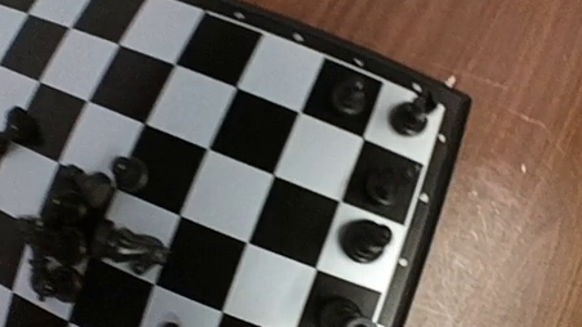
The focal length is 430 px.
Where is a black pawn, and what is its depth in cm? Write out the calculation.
Location: (365, 238)
Edge pixels: (341, 241), (389, 241)
Size in pixels = 389 - 341 = 48 px
True size ≈ 2.1 cm
Depth = focal length * true size / size in pixels = 430 * 2.1 / 48 = 18.8 cm
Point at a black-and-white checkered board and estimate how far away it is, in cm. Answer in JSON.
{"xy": [193, 83], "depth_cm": 18.5}
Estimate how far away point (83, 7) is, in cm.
17.8
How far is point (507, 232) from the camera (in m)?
0.227
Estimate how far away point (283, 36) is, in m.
0.198
